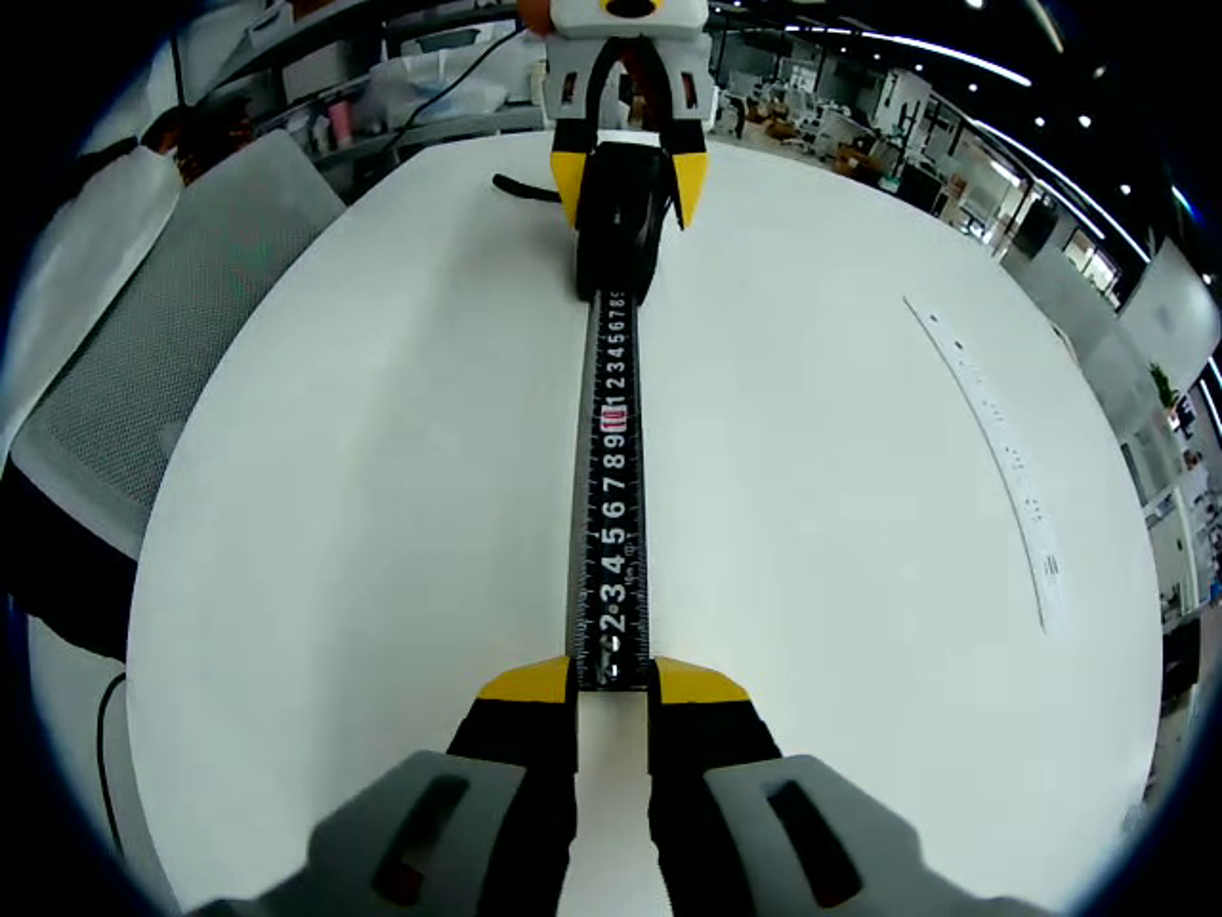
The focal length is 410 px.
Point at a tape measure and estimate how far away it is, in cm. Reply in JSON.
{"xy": [608, 629], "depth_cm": 11.8}
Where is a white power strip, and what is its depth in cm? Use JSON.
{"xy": [961, 371], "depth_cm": 23.7}
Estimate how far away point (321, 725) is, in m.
0.102
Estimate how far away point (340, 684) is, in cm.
11.2
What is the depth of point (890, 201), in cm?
48.5
